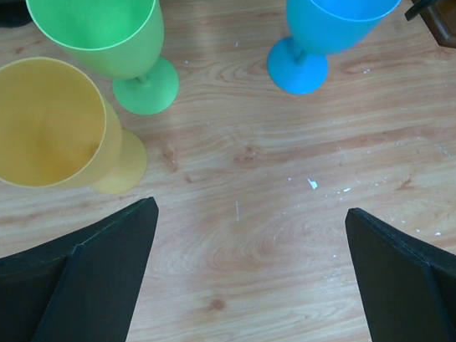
Operator: In a mirrored, selfie-style preview of this shot, which way from the blue goblet at pixel column 336, row 4 is the green cup at pixel column 100, row 12: right or left?
[A] right
[B] left
Robot: A
Operator: Does the right half of the photo contain more or less of the blue goblet at pixel column 336, row 4 than the left half?
[A] less
[B] more
Robot: B
